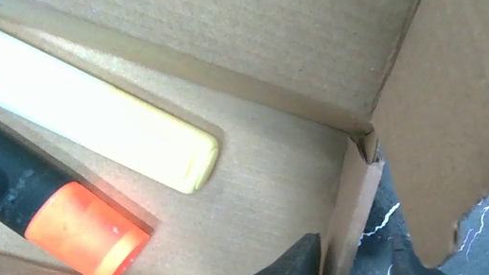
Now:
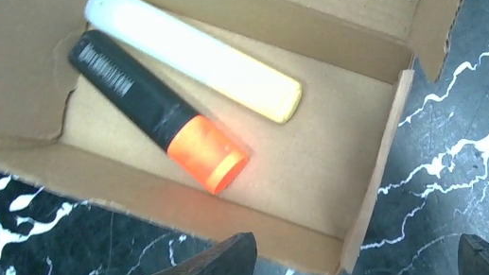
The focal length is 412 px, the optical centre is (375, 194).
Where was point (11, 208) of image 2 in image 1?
out of view
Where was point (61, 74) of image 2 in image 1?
out of view
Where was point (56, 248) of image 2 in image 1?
out of view
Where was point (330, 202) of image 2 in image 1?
hidden
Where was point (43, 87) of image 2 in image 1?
out of view
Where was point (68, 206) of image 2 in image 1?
out of view
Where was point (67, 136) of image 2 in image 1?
out of view
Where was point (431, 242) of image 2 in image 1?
out of view
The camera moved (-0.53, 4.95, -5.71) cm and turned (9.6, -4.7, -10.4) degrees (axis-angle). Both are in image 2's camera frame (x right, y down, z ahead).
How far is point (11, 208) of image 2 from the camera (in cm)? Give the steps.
Match in image 1: out of view, so can't triangulate
Depth by eye ≈ 23.4 cm
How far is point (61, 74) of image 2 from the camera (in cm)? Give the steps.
Match in image 1: out of view, so can't triangulate
Depth by eye ≈ 21.0 cm
